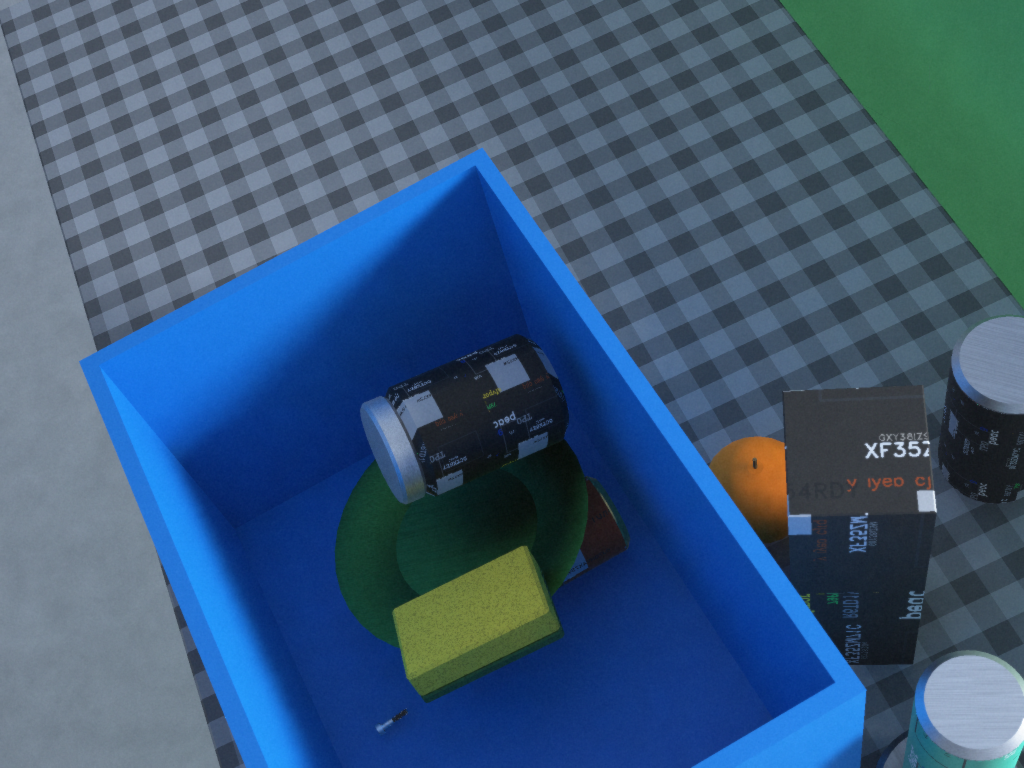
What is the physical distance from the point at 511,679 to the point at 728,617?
0.510ft

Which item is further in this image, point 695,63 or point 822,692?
point 695,63

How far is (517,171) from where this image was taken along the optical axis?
1.09 metres

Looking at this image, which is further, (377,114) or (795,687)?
(377,114)

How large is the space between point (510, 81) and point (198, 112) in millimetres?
269

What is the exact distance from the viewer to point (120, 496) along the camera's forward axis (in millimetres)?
2148

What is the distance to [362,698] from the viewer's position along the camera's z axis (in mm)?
892

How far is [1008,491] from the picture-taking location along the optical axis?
86.4 centimetres

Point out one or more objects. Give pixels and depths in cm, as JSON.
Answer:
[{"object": "sponge", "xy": [476, 624], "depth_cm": 78.1}, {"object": "bolt", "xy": [389, 722], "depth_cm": 87.5}]

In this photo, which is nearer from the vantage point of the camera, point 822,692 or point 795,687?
point 822,692

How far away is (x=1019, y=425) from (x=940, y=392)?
13.7cm

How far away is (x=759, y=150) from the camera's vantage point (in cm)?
106.1

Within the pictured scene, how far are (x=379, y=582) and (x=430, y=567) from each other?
0.107 feet

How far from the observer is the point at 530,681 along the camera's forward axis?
2.878 ft

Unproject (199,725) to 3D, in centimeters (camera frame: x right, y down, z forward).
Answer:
(-42.7, 46.7, 193.1)

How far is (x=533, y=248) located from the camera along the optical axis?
776 millimetres

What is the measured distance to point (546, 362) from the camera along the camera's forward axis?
823 mm

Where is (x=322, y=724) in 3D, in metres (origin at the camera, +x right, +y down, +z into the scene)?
(-0.119, 0.213, 0.885)
